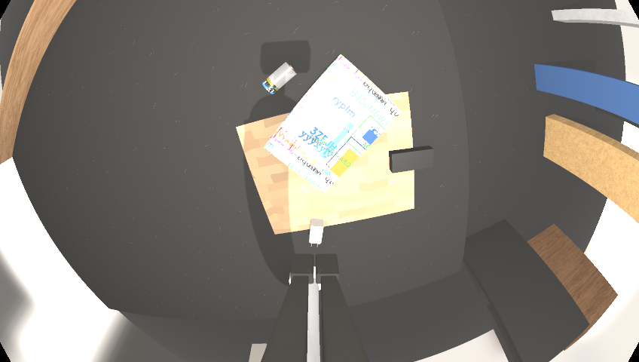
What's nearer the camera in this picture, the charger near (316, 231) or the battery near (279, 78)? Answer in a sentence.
The battery sits closer.
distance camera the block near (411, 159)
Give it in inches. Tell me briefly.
Roughly 14.6 inches from the viewpoint.
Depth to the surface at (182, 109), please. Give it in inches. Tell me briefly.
Around 13.6 inches.
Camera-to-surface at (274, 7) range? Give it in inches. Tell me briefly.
10.8 inches, roughly.
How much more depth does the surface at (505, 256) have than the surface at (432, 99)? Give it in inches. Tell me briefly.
Something like 31.5 inches.
